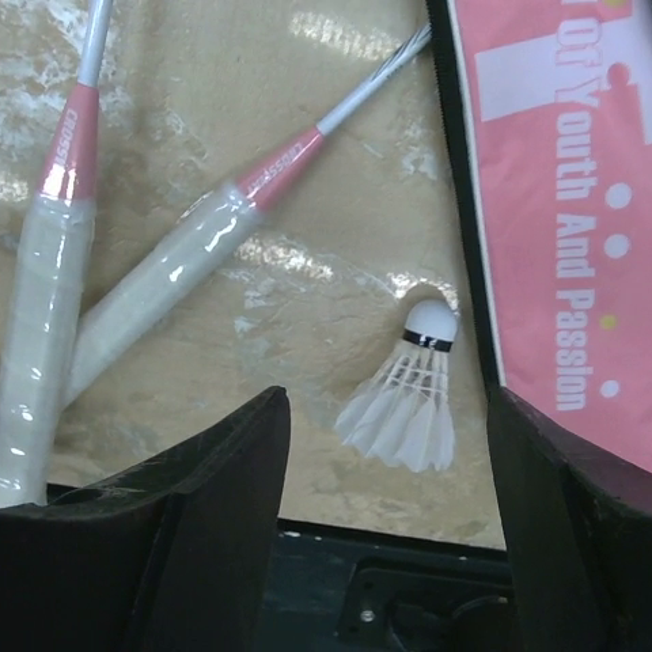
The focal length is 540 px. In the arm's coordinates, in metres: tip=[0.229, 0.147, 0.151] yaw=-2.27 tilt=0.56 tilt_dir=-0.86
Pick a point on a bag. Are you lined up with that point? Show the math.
Bag: at (599, 178)
Going straight down, the gripper lands at: (363, 283)
Gap right in the image ≈ 0.113 m
Gap up in the image ≈ 0.054 m
Image right, in the arm's axes = (cos(yaw), sin(yaw)) = (cos(-2.27), sin(-2.27)) = (-0.644, -0.765)
Image up, in the arm's axes = (-sin(yaw), cos(yaw)) = (0.765, -0.644)
Move = gap right · image right + gap up · image up = 0.113 · (-0.644, -0.765) + 0.054 · (0.765, -0.644) = (-0.031, -0.121) m
New position = tip + move = (0.229, 0.147) + (-0.031, -0.121) = (0.198, 0.026) m
Length of the move = √((-0.031)² + (-0.121)²) = 0.125 m
Lined up (within 0.02 m)? 0.125 ≥ 0.02, so no
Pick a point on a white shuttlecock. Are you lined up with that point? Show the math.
White shuttlecock: at (409, 400)
Going straight down, the gripper lands at: (363, 283)
Gap right in the image ≈ 0.020 m
Gap up in the image ≈ -0.050 m
Image right, in the arm's axes = (cos(yaw), sin(yaw)) = (cos(-2.27), sin(-2.27)) = (-0.644, -0.765)
Image up, in the arm's axes = (-sin(yaw), cos(yaw)) = (0.765, -0.644)
Move = gap right · image right + gap up · image up = 0.020 · (-0.644, -0.765) + (-0.050) · (0.765, -0.644) = (-0.051, 0.017) m
New position = tip + move = (0.229, 0.147) + (-0.051, 0.017) = (0.178, 0.164) m
Length of the move = √((-0.051)² + 0.017²) = 0.054 m
Lined up (within 0.02 m)? 0.054 ≥ 0.02, so no
